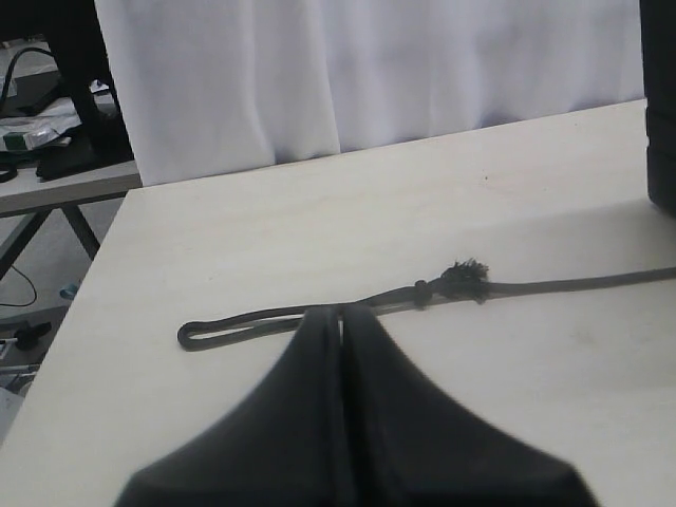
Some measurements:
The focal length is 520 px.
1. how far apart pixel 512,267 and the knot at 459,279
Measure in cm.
4.7
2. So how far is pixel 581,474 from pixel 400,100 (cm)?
48.9
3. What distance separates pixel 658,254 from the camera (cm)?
42.7
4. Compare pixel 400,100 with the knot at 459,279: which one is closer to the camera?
knot at 459,279
